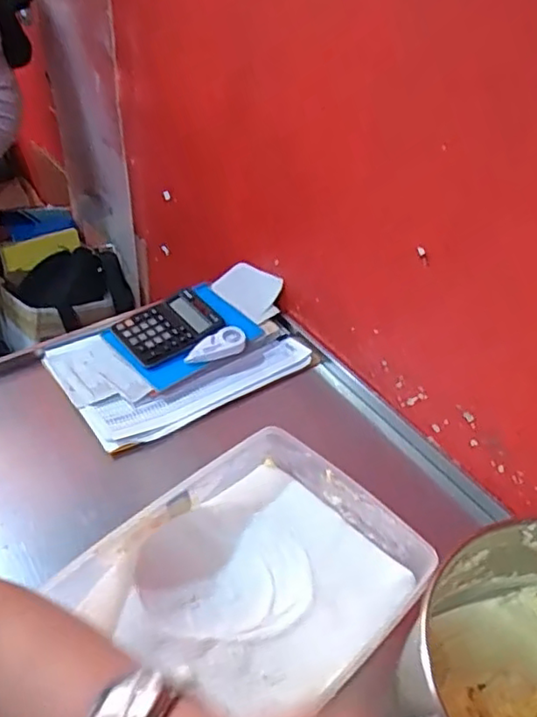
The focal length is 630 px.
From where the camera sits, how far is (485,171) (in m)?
0.712

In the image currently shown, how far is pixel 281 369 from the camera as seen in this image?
92.8 cm

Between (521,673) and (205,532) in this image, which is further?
(205,532)

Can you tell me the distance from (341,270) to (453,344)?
211 millimetres

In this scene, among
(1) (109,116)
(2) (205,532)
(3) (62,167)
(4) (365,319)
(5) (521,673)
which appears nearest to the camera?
(5) (521,673)

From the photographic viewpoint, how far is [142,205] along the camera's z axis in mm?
1306

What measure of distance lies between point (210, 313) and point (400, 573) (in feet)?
1.535

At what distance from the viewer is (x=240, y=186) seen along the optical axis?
42.70 inches

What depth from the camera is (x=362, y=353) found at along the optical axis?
90.5cm

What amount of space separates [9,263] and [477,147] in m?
1.143

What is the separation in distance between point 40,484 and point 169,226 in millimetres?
670

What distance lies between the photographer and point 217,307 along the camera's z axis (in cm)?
95.2

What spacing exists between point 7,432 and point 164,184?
0.615 m

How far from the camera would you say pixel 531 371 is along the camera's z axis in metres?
0.722

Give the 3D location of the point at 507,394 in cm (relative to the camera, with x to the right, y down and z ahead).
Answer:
(27.7, 4.3, 74.4)

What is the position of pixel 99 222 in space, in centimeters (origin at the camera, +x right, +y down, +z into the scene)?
(-43.0, -34.1, 159.3)

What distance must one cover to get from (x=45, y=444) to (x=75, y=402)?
0.072 metres

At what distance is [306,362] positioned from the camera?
943 millimetres

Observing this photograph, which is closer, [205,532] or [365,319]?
[205,532]

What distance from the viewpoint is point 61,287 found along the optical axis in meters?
1.549

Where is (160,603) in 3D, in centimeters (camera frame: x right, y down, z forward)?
(-11.3, 25.7, 63.4)

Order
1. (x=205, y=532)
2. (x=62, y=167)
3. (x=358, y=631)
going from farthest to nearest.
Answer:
(x=62, y=167), (x=205, y=532), (x=358, y=631)

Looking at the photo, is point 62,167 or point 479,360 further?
point 62,167
